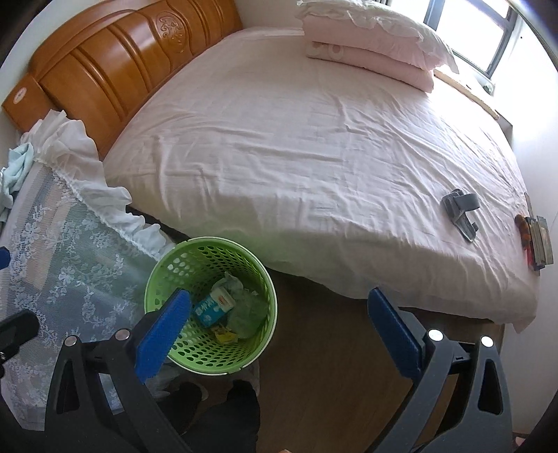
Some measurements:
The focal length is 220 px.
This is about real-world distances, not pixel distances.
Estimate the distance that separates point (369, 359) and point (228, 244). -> Approx. 82.4cm
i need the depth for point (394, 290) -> Approx. 48.0cm
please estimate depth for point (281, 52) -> Approx. 78.9cm
